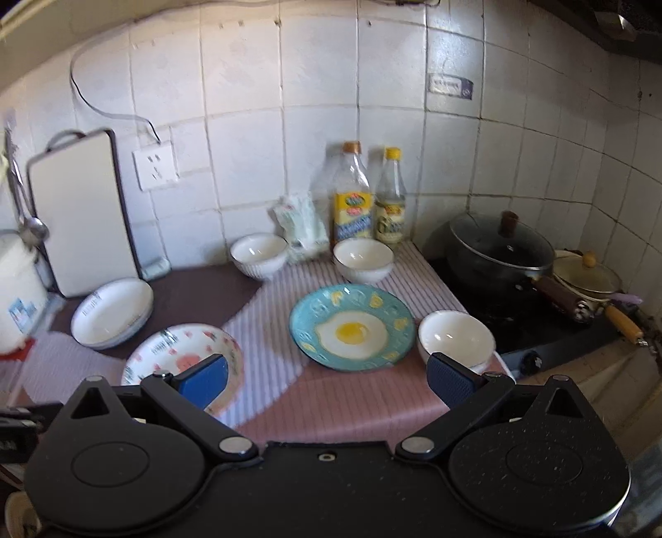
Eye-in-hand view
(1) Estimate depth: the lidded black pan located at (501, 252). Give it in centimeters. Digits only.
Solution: 52.5
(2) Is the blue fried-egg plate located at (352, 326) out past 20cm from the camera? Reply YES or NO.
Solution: YES
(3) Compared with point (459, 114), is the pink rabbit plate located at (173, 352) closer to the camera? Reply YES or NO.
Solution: YES
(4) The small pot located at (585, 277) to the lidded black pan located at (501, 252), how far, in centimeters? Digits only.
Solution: 27.1
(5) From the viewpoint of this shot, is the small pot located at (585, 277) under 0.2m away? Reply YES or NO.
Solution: NO
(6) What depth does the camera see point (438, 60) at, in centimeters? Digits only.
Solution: 49.7
